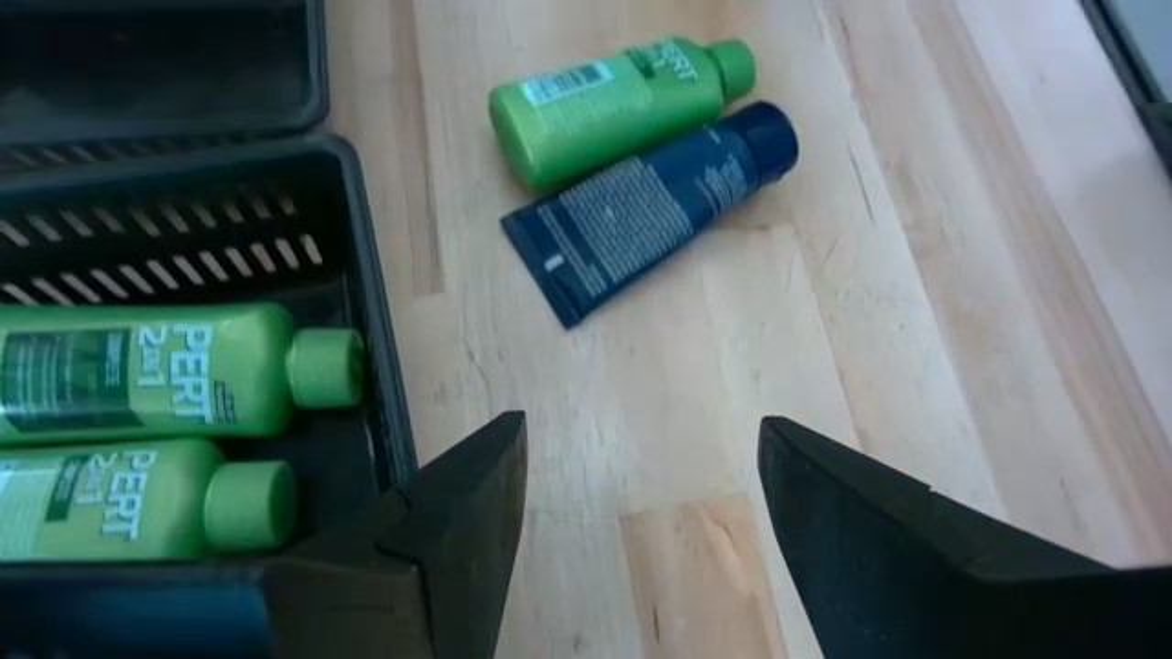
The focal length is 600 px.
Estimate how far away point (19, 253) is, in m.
0.15
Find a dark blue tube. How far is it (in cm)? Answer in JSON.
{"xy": [651, 202], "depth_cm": 20.6}
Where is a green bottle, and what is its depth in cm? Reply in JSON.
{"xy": [614, 101], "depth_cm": 20.2}
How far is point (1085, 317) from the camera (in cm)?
23.6
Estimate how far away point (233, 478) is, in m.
0.15
